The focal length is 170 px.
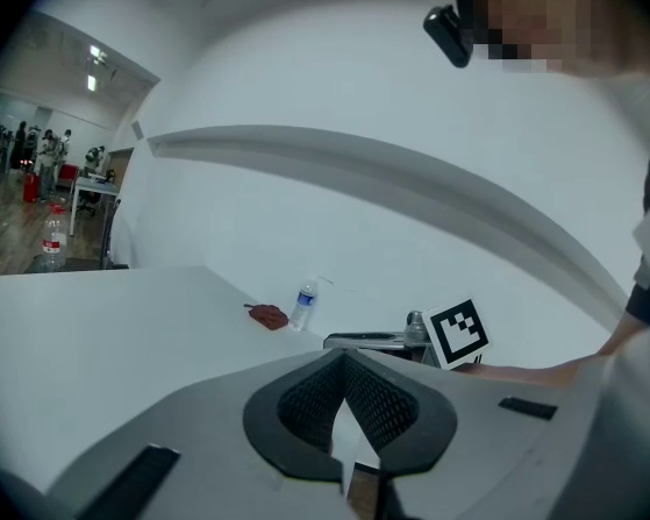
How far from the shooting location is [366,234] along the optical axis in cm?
58.1

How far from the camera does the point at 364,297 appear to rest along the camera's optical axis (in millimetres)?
592

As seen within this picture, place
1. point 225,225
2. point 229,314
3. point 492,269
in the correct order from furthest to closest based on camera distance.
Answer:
point 225,225 > point 229,314 > point 492,269

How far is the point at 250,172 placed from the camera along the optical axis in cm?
75.7

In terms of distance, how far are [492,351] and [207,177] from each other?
156.6cm

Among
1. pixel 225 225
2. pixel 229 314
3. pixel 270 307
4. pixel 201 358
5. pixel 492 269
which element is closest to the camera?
pixel 201 358

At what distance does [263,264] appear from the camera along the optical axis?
735 millimetres

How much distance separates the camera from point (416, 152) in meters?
0.400

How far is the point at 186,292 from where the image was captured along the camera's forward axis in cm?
57.3

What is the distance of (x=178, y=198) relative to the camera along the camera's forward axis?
3.206 feet

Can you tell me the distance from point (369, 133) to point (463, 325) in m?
0.532

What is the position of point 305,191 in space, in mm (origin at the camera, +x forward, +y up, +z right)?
(660, 267, -78)

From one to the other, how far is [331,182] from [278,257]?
36.2cm

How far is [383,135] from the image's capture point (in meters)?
0.428

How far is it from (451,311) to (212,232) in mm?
1026

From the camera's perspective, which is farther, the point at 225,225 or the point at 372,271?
the point at 225,225

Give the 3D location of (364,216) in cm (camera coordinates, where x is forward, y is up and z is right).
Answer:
(58.1, 14.8, 13.4)

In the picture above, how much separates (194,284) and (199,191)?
0.595 m

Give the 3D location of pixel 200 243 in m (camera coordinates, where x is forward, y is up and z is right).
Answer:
(0.881, 0.094, -0.697)

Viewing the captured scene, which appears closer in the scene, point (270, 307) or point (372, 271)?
point (372, 271)

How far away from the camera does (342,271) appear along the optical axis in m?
0.618

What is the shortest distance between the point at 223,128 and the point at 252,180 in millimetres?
305

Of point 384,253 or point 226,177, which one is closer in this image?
point 384,253
